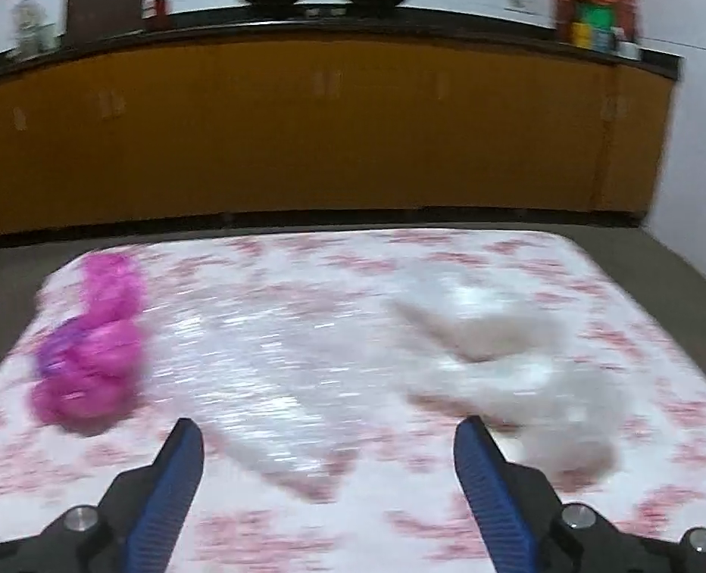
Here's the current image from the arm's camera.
> Would the small red bottle at <158, 7> be more than 0.7m from the camera in this shot? (yes/no)
yes
> Check whether the distance from the camera to the black countertop at <372, 21> exceeds 1m. (yes/no)
yes
> How far are the small red bottle at <158, 7> and the black countertop at <372, 21> from each other (meters)?
0.98m
